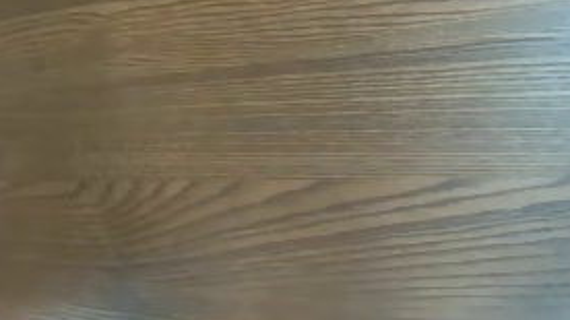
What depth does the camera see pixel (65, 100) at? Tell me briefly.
Looking through the camera, pixel (65, 100) is about 63.8cm away.
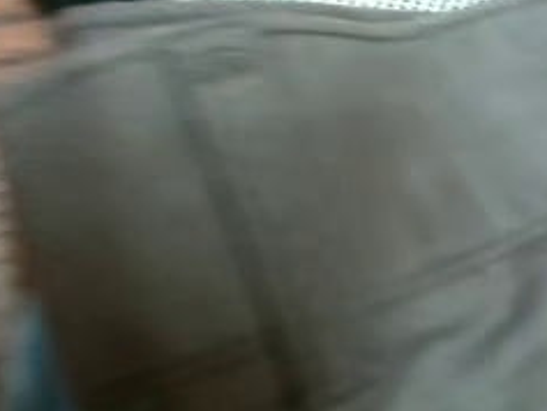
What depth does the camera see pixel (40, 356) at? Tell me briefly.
Looking through the camera, pixel (40, 356) is about 11.7cm away.
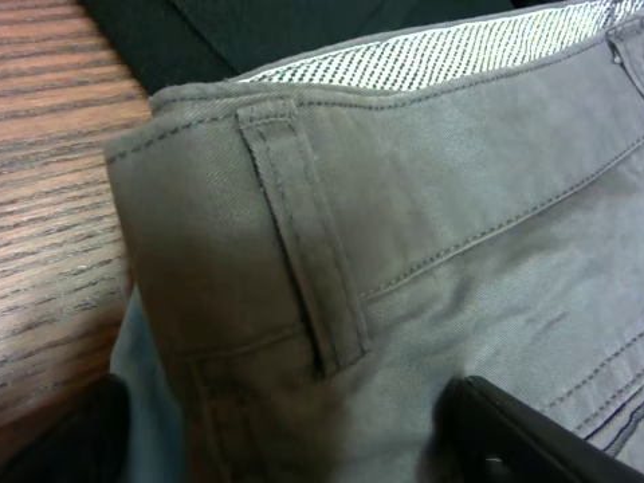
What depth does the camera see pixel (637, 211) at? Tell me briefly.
Looking through the camera, pixel (637, 211) is about 12.5cm away.
